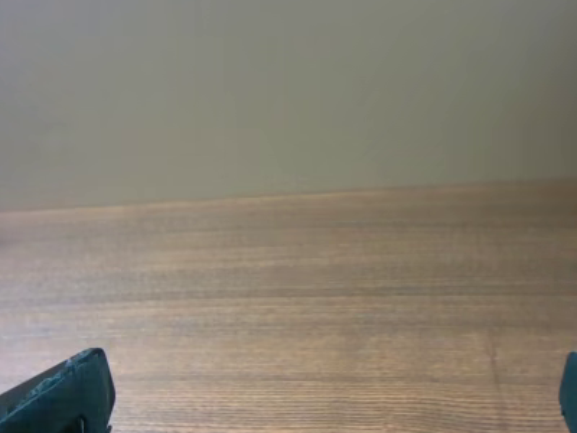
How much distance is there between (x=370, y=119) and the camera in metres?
0.57

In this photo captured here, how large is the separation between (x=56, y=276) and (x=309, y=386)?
340 mm

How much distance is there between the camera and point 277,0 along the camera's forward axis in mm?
521

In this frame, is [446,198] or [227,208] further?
[227,208]

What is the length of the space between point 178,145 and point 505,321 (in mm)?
460

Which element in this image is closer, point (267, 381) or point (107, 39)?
point (267, 381)

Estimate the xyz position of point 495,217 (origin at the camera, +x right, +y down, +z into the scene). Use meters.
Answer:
(0.234, 0.001, 0.504)

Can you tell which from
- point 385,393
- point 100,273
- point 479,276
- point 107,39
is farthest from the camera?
point 107,39

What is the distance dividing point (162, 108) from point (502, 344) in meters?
0.48

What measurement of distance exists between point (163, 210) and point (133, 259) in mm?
127

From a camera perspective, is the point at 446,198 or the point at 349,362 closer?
the point at 349,362

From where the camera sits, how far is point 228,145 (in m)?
0.63

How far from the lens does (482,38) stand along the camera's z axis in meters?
0.50

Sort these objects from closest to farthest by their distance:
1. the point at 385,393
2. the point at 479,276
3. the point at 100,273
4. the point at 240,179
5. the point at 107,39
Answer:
the point at 385,393, the point at 479,276, the point at 100,273, the point at 107,39, the point at 240,179

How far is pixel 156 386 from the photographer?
1.208 ft

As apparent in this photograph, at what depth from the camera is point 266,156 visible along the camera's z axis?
625mm

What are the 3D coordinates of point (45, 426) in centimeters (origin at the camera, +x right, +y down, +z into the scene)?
(-3.8, 3.3, 7.9)

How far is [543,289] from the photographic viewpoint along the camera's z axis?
0.38 metres

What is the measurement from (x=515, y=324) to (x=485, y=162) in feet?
0.91

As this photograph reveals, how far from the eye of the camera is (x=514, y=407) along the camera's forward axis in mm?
290

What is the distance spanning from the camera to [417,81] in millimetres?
538

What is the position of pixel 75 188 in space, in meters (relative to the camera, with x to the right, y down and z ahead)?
(-0.298, -0.041, 0.703)

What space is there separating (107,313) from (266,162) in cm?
27.1
